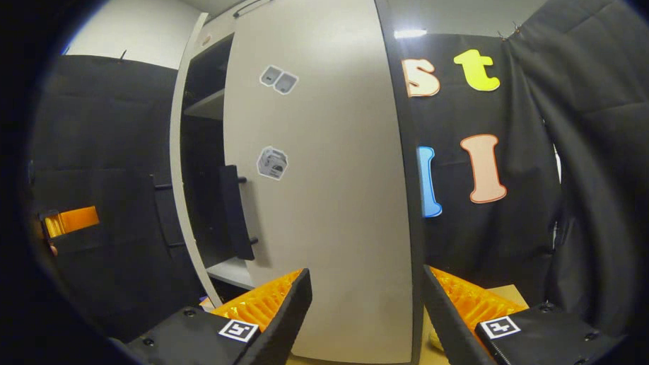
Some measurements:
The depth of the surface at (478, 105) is 0.779 m.
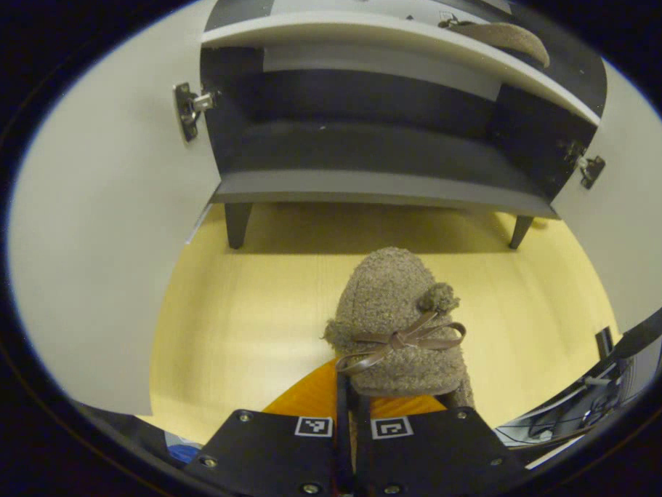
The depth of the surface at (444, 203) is 0.218 m.
